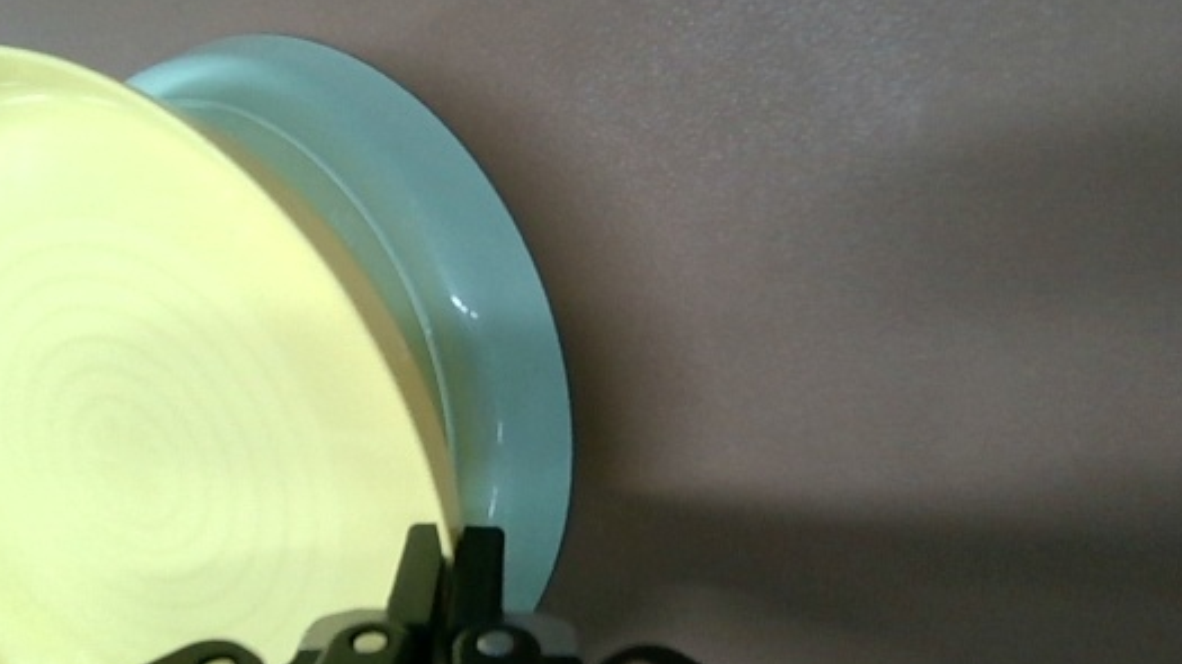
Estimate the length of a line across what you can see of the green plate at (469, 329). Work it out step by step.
True size ≈ 14.2 cm
Opposite edges: (242, 38), (570, 490)
Size in pixels = sqrt((570 - 242)^2 + (490 - 38)^2) = 558 px
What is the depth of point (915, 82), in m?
0.15
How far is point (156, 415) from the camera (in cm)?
20.2
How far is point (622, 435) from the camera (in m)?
0.19
